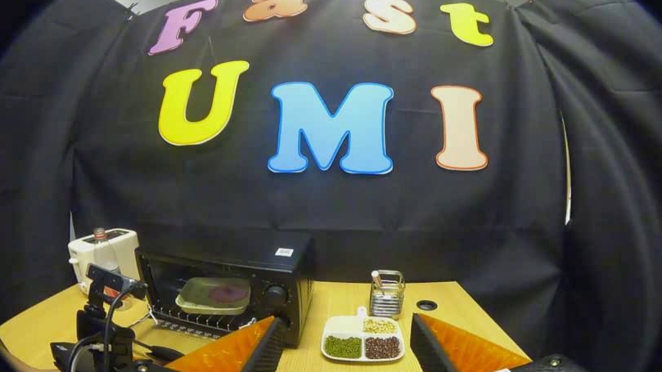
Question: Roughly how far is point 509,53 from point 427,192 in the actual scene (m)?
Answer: The distance separating point 509,53 and point 427,192 is roughly 0.736 meters.

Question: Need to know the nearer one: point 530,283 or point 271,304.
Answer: Between point 530,283 and point 271,304, the one more in the foreground is point 271,304.

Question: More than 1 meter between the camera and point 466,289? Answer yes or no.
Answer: no

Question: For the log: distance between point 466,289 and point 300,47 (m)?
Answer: Between point 466,289 and point 300,47, the distance is 1.022 meters.

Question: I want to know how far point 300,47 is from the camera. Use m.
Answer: The distance from the camera to point 300,47 is 0.731 meters.

